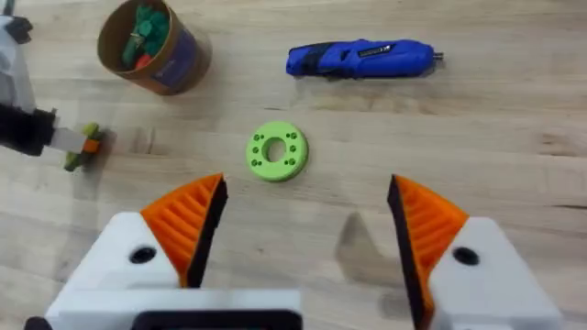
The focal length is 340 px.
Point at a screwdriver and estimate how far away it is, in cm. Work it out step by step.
Pixel: (361, 60)
Edges: (287, 59), (436, 59)
Size in pixels = 436 - 287 = 149 px
Actual size ≈ 20.6 cm
Distance from the camera = focal length · actual size / size in pixels = 340 · 20.6 / 149 = 47.0 cm
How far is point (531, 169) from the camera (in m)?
0.400
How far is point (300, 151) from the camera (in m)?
0.469
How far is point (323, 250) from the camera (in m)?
0.449
